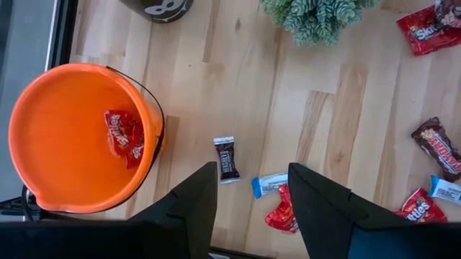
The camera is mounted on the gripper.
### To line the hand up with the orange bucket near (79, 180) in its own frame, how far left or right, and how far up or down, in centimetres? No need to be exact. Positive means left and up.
(21, -11)

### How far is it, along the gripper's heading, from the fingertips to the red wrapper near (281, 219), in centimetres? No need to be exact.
19

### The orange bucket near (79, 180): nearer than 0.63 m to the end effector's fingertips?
yep

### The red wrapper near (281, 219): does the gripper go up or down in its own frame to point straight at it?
down

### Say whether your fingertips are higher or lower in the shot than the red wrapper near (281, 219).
higher

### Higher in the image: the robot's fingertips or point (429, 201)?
the robot's fingertips

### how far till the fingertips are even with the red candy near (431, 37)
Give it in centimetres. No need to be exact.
28

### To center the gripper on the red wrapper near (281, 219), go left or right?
right

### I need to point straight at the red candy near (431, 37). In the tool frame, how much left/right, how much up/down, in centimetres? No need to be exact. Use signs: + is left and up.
(-29, 7)

